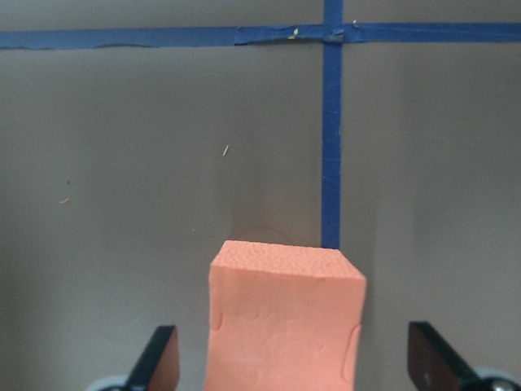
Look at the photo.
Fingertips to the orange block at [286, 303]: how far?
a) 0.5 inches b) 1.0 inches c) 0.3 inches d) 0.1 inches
b
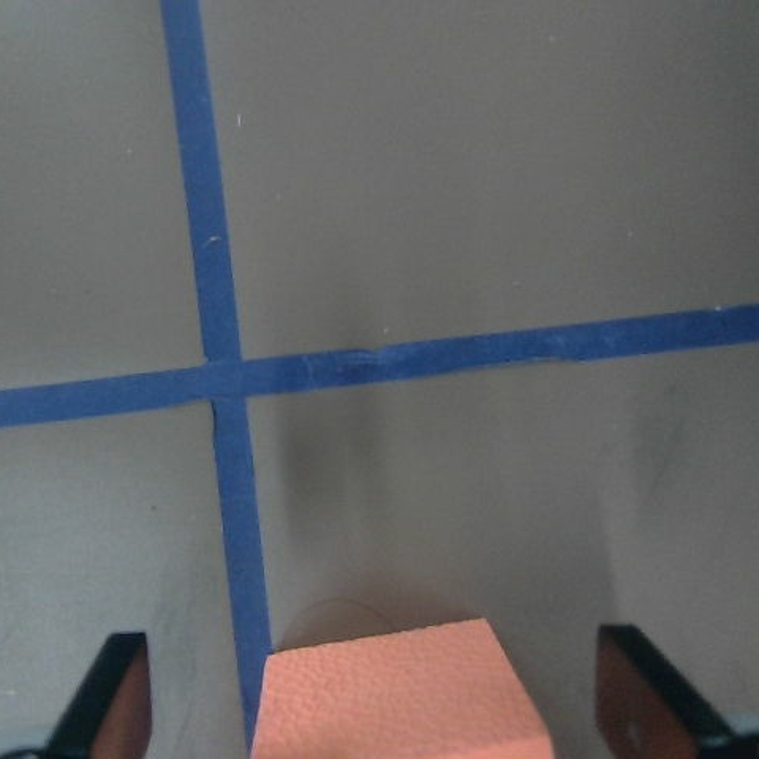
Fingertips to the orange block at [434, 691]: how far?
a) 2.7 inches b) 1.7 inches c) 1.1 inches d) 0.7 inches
d
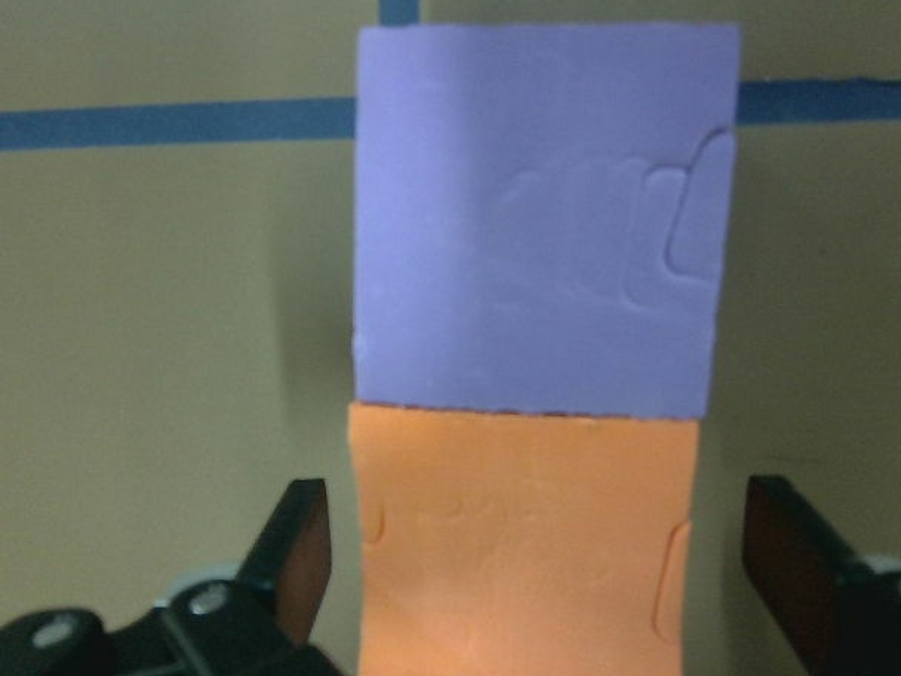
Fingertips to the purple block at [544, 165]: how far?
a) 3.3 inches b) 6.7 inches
a
